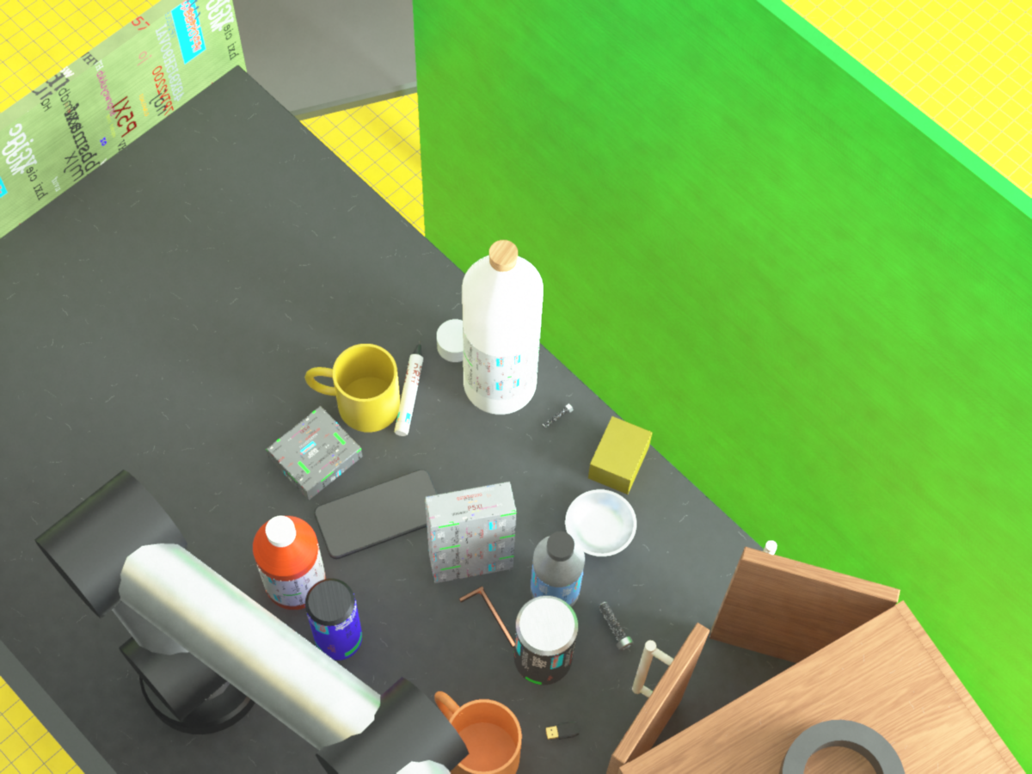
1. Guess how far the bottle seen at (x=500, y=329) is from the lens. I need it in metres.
1.85 meters
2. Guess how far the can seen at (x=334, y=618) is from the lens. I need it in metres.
1.80 meters
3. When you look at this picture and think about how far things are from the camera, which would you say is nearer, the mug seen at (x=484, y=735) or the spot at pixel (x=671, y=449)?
the mug seen at (x=484, y=735)
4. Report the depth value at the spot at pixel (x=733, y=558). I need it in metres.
1.98 meters
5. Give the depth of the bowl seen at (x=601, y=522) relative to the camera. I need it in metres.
1.99 meters
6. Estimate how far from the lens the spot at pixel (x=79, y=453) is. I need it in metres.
2.02 meters
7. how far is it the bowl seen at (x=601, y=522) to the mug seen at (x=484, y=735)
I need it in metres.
0.29 meters
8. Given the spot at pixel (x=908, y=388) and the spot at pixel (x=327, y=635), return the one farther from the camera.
the spot at pixel (x=908, y=388)
